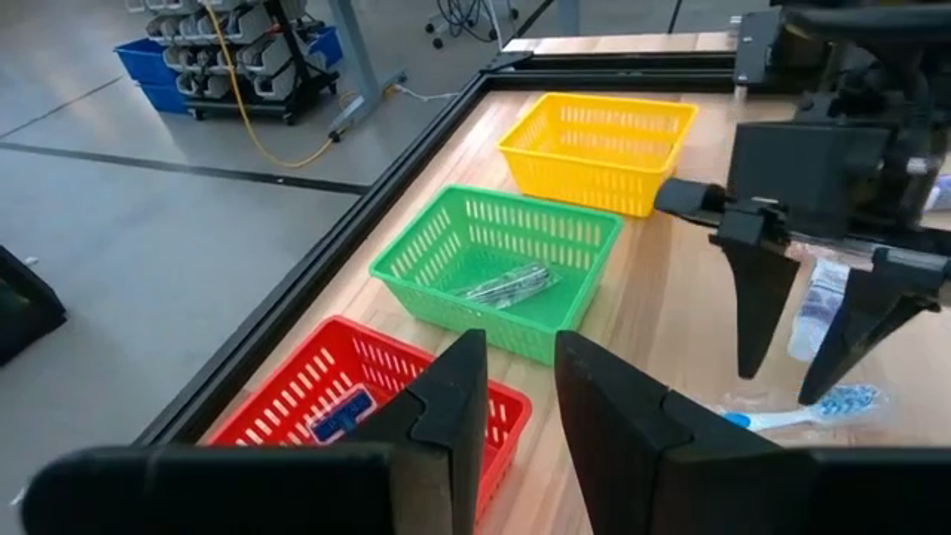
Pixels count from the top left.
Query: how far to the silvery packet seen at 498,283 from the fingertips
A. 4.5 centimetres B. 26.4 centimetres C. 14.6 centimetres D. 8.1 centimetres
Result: B
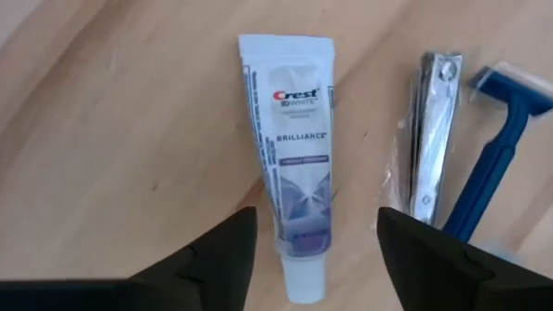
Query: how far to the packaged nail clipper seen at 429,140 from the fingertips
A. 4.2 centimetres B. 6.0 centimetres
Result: B
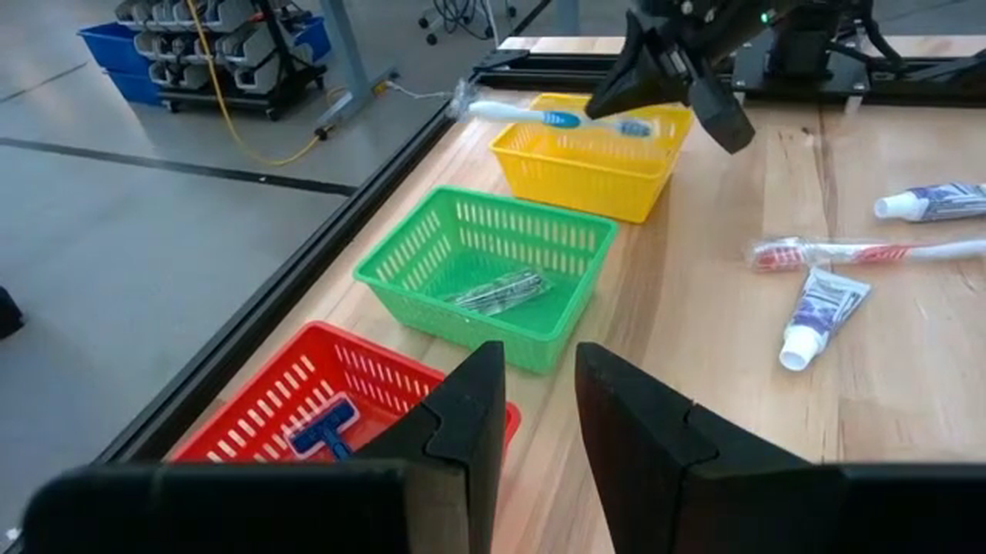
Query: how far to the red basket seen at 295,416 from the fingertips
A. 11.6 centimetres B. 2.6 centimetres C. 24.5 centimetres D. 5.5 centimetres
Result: C
